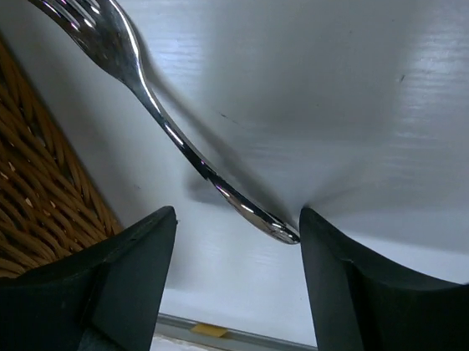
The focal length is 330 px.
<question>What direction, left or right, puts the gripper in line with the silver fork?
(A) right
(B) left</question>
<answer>B</answer>
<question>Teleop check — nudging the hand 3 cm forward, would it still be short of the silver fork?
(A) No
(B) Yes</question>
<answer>A</answer>
